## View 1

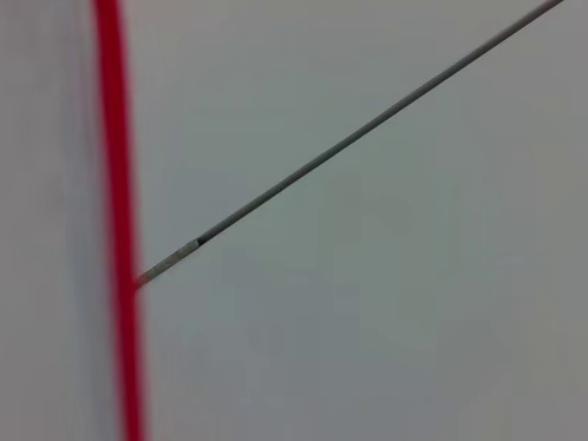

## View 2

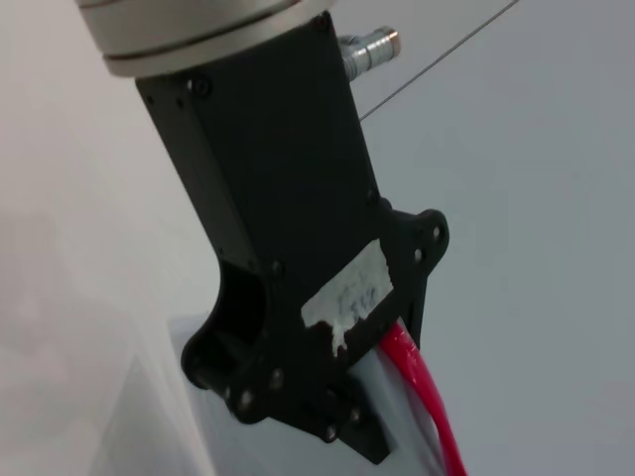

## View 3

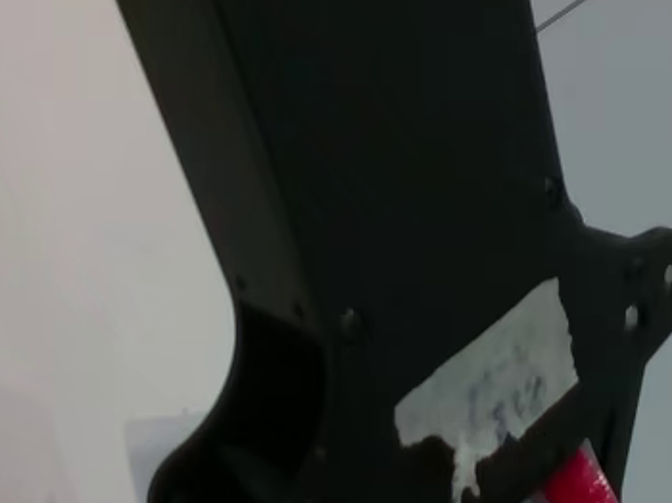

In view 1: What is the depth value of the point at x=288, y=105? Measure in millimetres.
The range from the camera to the point at x=288, y=105 is 337 millimeters.
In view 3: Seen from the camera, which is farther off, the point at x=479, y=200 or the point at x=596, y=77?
Between the point at x=479, y=200 and the point at x=596, y=77, the more distant from the lens is the point at x=596, y=77.
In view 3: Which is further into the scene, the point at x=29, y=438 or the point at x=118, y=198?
Given the point at x=29, y=438 and the point at x=118, y=198, the farther one from the lens is the point at x=118, y=198.
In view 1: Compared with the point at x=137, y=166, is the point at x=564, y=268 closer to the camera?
Yes
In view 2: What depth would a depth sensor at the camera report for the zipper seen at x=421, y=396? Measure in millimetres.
The depth of the zipper seen at x=421, y=396 is 167 millimeters.
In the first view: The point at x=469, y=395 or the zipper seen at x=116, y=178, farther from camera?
Of the point at x=469, y=395 and the zipper seen at x=116, y=178, the one farther from the camera is the zipper seen at x=116, y=178.
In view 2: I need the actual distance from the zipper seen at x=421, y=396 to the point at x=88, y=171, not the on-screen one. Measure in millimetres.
From the zipper seen at x=421, y=396 to the point at x=88, y=171 it is 253 millimeters.
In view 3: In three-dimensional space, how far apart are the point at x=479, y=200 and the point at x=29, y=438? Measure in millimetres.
The direct distance between the point at x=479, y=200 and the point at x=29, y=438 works out to 212 millimeters.
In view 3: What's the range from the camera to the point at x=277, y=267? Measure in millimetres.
The point at x=277, y=267 lies at roughly 128 millimeters from the camera.
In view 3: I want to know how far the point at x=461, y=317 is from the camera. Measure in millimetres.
The point at x=461, y=317 lies at roughly 139 millimeters from the camera.
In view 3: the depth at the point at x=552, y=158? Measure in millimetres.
The camera is separated from the point at x=552, y=158 by 139 millimeters.
